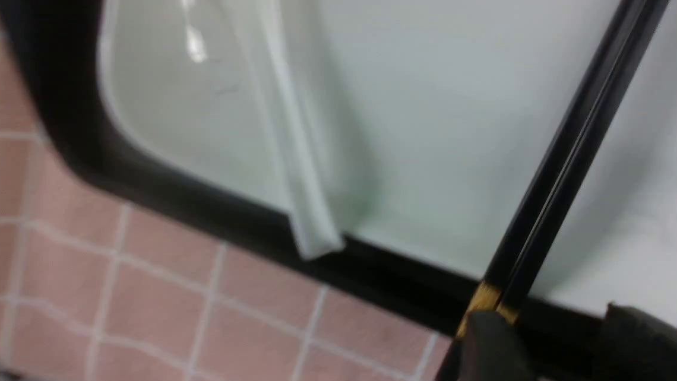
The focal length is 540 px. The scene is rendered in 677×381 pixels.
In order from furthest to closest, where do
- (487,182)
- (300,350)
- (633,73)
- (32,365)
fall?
(32,365)
(300,350)
(487,182)
(633,73)

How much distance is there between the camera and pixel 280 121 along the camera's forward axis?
0.674 ft

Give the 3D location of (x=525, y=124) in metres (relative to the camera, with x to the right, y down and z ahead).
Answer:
(0.063, -0.022, 0.180)

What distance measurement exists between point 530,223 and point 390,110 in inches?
2.56

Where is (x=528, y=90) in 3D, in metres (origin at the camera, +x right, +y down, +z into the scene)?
(0.063, -0.033, 0.177)

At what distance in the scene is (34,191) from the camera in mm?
250

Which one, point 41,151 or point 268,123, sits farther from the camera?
point 41,151

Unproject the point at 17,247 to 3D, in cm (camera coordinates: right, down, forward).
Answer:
(-15.1, 2.7, 25.8)

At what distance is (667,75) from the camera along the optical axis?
16.4 cm

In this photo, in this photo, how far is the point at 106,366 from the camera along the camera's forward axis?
0.868 ft

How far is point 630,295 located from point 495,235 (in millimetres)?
49

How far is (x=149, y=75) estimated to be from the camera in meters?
0.200

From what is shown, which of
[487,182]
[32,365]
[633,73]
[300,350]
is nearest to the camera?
[633,73]

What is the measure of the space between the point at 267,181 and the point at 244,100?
32mm

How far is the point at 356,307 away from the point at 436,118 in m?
0.083

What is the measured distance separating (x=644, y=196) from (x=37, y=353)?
28.1 cm

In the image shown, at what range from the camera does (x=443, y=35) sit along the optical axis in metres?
0.183

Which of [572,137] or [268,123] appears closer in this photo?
[572,137]

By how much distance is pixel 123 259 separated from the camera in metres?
0.249

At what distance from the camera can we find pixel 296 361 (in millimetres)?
233

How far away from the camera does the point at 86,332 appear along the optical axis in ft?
0.862

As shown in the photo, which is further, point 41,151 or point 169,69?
point 41,151

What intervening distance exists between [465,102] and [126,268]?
16.8cm
